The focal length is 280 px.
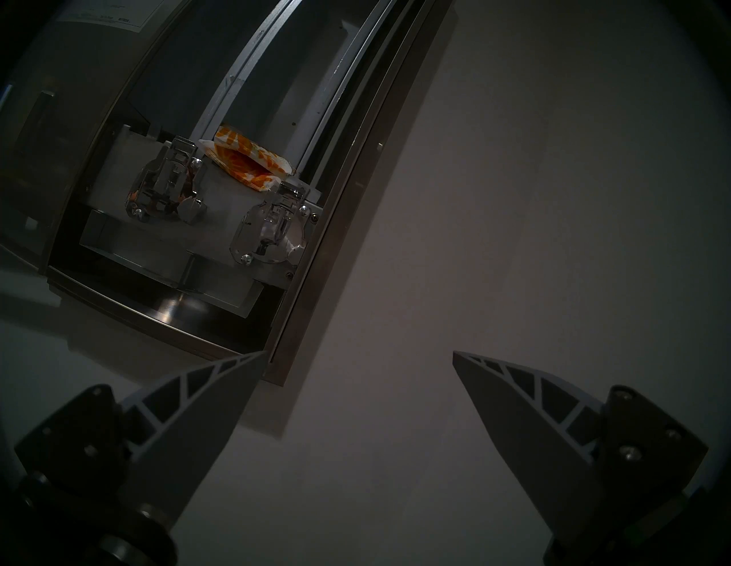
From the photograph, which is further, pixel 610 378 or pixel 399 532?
pixel 610 378

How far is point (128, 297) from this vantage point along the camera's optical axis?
264mm

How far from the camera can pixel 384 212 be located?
0.368 metres

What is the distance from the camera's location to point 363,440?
1.221 feet

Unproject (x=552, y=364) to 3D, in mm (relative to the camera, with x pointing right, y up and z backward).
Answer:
(310, -135, -413)

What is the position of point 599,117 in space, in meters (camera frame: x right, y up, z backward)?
(0.439, 0.301, -0.411)

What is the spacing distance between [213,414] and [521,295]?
434 mm

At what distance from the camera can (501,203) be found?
1.325 ft

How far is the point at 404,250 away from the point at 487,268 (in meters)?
0.132

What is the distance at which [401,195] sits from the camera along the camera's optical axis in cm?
37.2

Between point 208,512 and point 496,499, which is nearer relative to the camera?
point 208,512

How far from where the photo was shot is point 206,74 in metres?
0.301

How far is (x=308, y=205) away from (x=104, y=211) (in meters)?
0.228

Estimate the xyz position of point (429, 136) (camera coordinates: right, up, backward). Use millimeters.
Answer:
(98, 205, -378)

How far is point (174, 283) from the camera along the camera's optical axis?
280 millimetres

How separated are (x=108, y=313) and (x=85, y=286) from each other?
1.53 inches

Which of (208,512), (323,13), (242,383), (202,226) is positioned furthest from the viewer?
(323,13)

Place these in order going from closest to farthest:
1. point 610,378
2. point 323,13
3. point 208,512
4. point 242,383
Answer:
point 242,383 < point 208,512 < point 323,13 < point 610,378

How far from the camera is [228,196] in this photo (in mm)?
288

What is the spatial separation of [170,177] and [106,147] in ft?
0.334

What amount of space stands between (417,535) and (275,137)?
0.657 meters

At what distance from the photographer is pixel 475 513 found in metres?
0.403

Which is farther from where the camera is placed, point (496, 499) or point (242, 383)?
point (496, 499)
